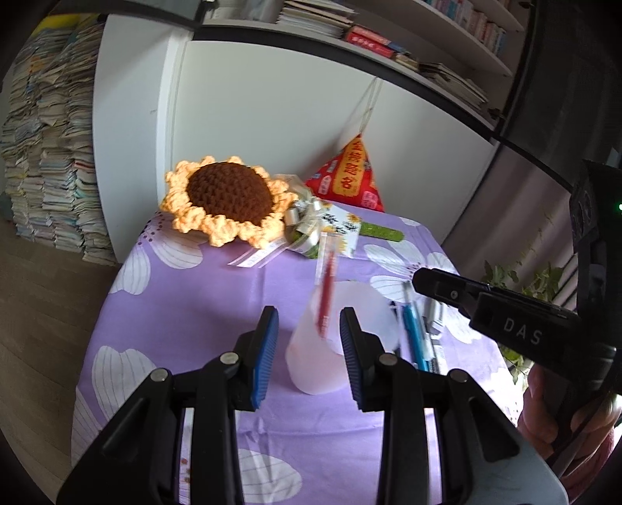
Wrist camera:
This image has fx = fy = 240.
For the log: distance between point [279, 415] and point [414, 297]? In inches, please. Just about 10.7 inches.
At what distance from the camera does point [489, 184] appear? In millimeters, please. Estimated at 749 millimeters.
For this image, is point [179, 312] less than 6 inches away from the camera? nope
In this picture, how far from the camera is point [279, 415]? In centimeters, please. I'd say 17.7 centimeters.
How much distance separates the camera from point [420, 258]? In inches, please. I'd estimate 17.3 inches.
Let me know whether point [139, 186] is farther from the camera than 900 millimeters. nope
